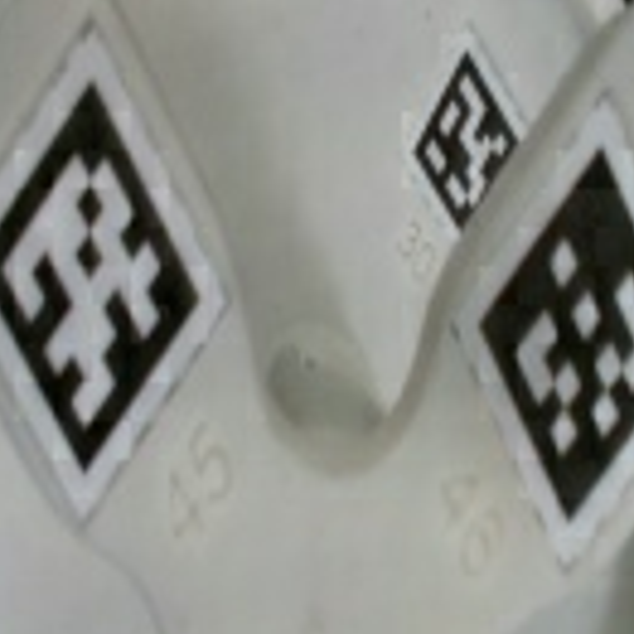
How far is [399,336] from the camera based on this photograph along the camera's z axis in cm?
20.8

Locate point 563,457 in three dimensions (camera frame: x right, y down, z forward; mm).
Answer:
(33, 10, 100)

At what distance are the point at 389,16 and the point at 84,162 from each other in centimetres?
12.0

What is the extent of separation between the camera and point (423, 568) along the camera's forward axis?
0.330ft

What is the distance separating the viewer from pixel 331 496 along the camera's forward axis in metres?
0.100

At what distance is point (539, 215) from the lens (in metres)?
0.098

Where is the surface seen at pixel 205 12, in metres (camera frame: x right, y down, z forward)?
(-0.029, -0.044, 0.200)

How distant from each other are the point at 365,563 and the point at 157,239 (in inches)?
1.41

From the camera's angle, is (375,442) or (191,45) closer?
(375,442)

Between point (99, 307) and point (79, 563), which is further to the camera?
point (79, 563)

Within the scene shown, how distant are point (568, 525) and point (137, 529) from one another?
0.057 m

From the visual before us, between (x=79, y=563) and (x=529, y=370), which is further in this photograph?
(x=79, y=563)

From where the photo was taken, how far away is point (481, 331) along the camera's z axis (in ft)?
0.324

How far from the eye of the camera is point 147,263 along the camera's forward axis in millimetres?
97

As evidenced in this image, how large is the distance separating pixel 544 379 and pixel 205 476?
1.76 inches

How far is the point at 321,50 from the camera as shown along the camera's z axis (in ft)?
0.662

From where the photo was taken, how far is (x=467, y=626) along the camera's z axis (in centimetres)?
10.1

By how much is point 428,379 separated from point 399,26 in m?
0.113

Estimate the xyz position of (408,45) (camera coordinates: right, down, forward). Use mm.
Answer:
(24, -40, 202)

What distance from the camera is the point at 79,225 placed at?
0.318 feet
